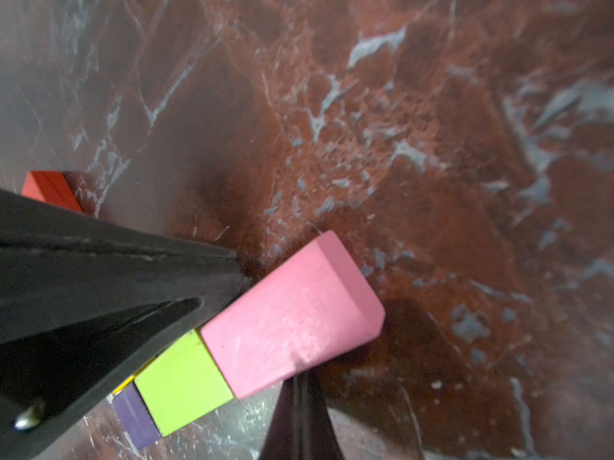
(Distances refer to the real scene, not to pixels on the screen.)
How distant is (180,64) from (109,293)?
0.08m

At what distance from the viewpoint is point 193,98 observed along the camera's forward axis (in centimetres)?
9.8

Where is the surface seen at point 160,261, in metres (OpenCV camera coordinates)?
(-0.042, 0.008, 0.073)

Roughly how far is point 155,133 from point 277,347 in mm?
97

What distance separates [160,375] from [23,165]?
172 mm

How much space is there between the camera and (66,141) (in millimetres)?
141

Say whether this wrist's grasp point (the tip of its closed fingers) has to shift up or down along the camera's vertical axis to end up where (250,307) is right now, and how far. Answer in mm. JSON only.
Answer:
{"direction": "up", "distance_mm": 28}

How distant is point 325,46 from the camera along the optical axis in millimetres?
75

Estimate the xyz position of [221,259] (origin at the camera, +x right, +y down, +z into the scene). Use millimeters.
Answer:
(-29, 9, 87)

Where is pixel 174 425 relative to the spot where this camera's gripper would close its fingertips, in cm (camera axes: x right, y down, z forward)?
(-5.8, 3.2, 2.1)

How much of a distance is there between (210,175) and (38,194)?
0.11 m

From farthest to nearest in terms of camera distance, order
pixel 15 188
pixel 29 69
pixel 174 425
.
pixel 15 188, pixel 29 69, pixel 174 425

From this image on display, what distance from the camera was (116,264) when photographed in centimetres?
6.6

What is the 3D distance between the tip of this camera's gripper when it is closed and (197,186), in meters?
0.08

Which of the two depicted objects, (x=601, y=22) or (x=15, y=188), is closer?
(x=601, y=22)

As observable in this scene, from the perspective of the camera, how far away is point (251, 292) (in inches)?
3.28

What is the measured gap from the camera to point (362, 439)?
0.301 ft

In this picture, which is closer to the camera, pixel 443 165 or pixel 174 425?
pixel 443 165

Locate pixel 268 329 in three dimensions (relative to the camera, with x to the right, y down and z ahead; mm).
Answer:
(-12, 30, 82)

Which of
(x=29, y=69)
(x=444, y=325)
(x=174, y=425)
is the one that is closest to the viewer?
(x=444, y=325)

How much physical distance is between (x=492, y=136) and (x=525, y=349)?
0.05m

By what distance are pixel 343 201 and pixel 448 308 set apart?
1.59 inches

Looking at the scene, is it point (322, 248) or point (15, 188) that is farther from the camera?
point (15, 188)

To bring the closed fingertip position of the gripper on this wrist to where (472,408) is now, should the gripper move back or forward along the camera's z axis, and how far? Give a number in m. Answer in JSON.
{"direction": "back", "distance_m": 0.021}

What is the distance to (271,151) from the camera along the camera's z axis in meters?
0.09

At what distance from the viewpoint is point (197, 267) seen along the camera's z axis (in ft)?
0.26

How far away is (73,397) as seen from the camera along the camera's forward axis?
75mm
